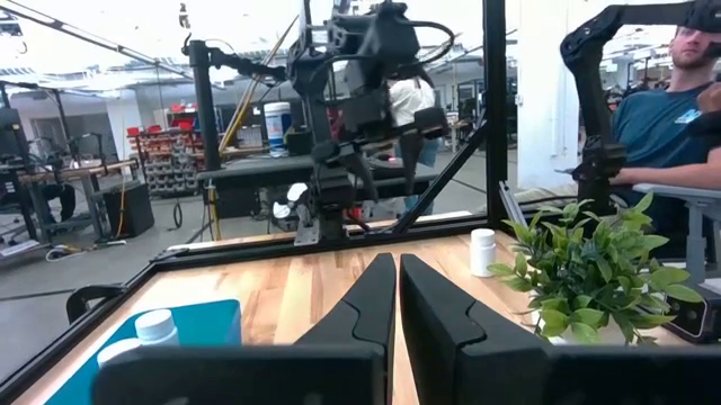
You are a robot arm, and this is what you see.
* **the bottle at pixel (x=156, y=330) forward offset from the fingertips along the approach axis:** 21.9 cm
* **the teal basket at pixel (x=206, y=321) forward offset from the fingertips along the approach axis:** 25.7 cm
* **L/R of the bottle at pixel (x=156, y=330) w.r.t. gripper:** left
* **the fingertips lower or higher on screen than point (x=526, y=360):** higher
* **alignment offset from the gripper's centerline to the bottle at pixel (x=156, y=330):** left: 23.2 cm / down: 20.0 cm
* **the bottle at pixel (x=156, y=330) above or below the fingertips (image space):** below
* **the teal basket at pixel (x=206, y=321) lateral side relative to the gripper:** left
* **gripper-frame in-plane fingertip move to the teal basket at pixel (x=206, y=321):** left: 19.5 cm / down: 21.7 cm
